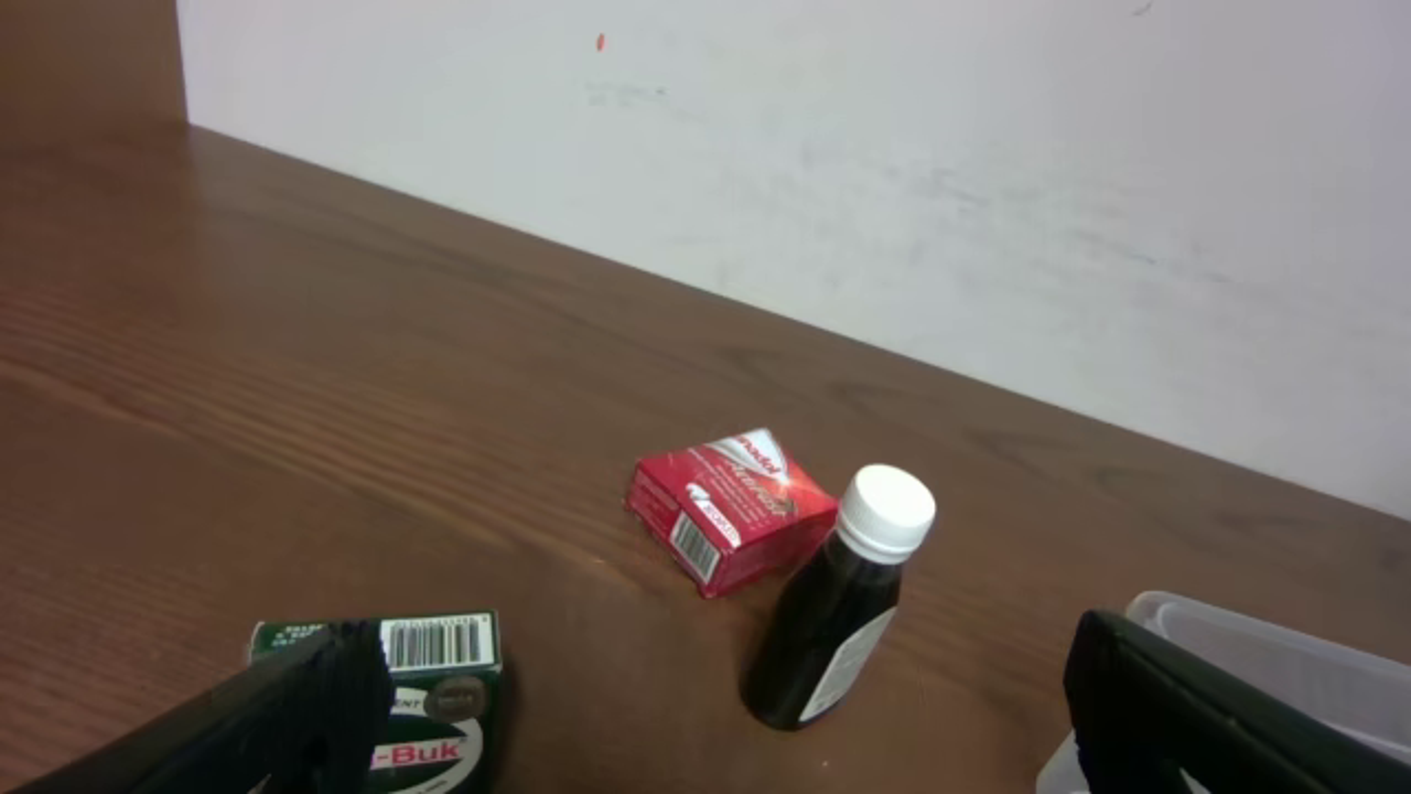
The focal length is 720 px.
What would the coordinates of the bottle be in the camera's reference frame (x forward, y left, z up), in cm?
(25.6, -4.4, -7.5)

